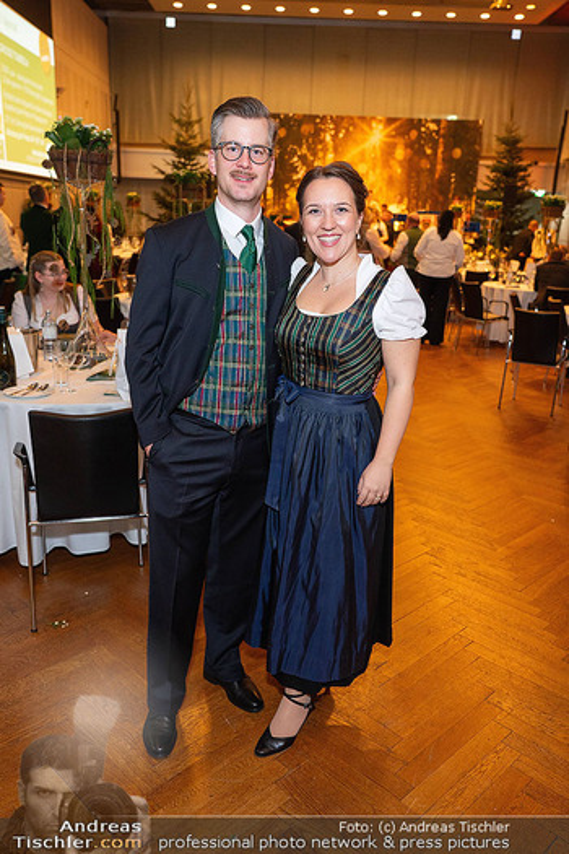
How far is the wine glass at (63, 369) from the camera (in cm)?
321.0
